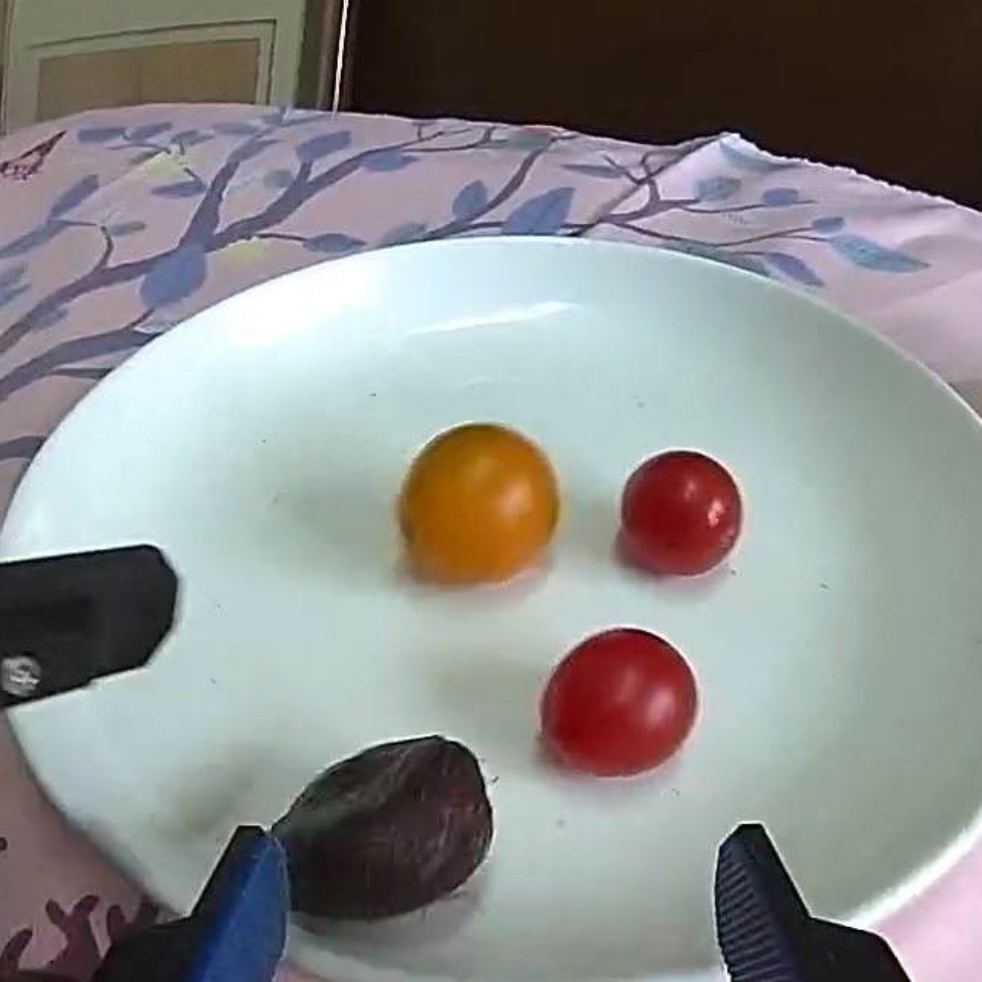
- If the photo were rotated 90 degrees clockwise, which would be further left: the dark plum seen at (393, 829) or the orange tomato seen at (481, 502)?
- the dark plum
- At a constant speed, which of the orange tomato seen at (481, 502) or the dark plum seen at (393, 829) would the camera reach later if heading straight for it?
- the orange tomato
- Suppose the dark plum seen at (393, 829) and the orange tomato seen at (481, 502) traded spots. Would the dark plum seen at (393, 829) then be nearer the camera than the orange tomato seen at (481, 502)?
- no
- If the photo were a map with north at the top, would the orange tomato seen at (481, 502) be south of the dark plum seen at (393, 829)?
- no
